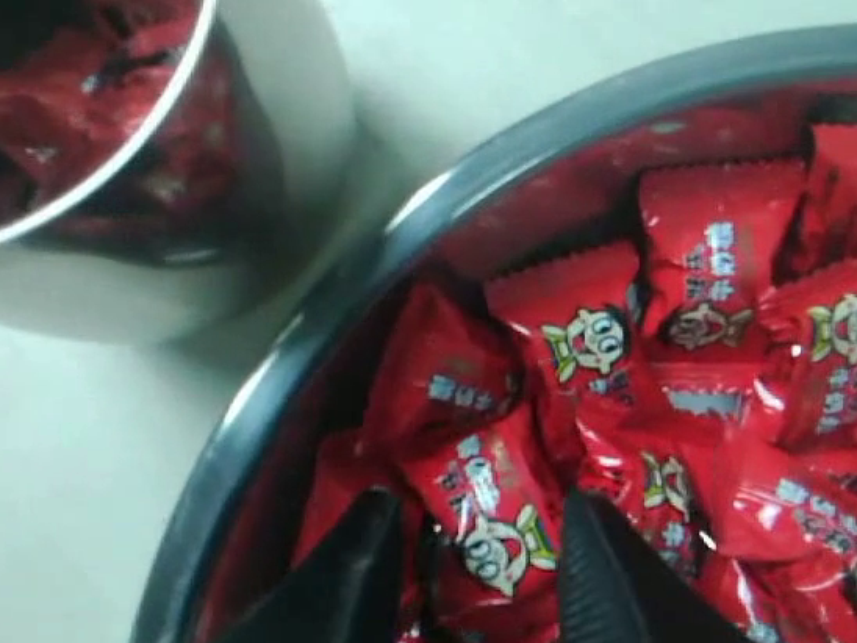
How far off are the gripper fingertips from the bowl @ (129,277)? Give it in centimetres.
6.4 centimetres

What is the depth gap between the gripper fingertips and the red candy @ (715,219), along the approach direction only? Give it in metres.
0.031 metres

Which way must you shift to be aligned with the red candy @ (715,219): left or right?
right

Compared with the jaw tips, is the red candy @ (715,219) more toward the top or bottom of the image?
top

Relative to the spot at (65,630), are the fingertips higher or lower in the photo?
higher

